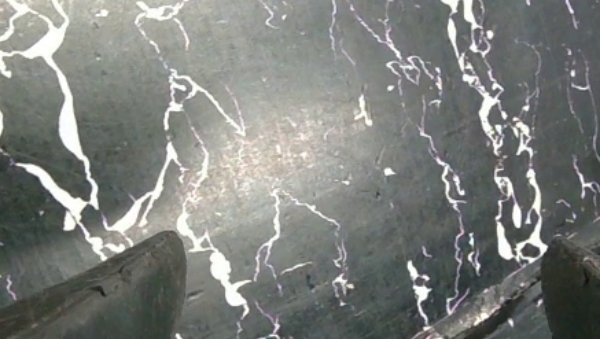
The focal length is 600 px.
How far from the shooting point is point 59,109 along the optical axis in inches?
9.41

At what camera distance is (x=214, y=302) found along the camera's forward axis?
0.907 feet

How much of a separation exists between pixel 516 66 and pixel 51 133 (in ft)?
0.802

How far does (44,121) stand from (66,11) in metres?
0.042

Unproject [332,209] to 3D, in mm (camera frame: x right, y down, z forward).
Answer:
(17, 20, 295)

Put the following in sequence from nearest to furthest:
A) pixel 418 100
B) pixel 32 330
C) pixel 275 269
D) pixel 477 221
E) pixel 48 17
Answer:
pixel 32 330 → pixel 48 17 → pixel 275 269 → pixel 418 100 → pixel 477 221

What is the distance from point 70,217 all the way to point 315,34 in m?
0.131

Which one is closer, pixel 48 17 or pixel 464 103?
pixel 48 17

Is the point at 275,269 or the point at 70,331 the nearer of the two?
the point at 70,331

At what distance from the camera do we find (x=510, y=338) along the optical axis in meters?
0.365

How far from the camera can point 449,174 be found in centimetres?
32.3

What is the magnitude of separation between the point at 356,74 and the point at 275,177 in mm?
64

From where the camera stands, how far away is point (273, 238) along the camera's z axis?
11.18 inches

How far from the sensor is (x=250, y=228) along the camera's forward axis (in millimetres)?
278

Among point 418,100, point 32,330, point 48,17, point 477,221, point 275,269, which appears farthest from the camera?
point 477,221

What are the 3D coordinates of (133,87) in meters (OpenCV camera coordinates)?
(-0.066, -0.033, 0.249)

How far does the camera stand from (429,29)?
0.305m

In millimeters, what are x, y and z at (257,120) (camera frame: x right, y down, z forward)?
(-18, -22, 273)

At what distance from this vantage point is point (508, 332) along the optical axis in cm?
36.4

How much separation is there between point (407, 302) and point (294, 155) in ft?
0.355

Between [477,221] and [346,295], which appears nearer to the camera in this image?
[346,295]

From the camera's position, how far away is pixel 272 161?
0.279 meters

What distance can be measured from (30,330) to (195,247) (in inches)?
7.11
